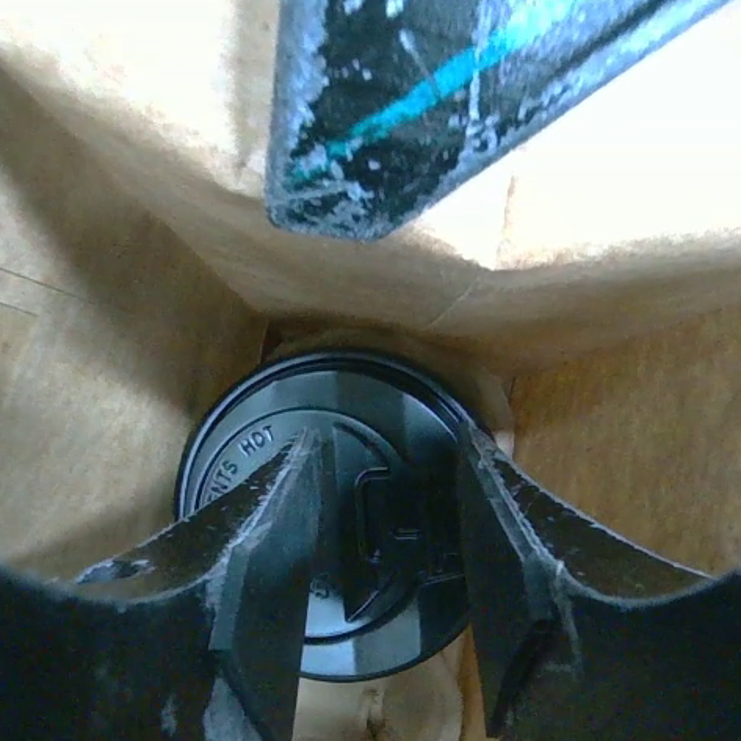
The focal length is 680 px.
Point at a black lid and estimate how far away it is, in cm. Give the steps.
Location: (386, 616)
Endpoints: (319, 678), (325, 351)
Span in the image = sqrt((325 - 319)^2 + (678 - 351)^2) = 327 px
Real span ≈ 7.7 cm
Distance from the camera = focal length * real span / span in the image = 680 * 7.7 / 327 = 16.0 cm
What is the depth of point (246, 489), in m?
0.11
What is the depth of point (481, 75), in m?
0.06
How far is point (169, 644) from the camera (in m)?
0.05
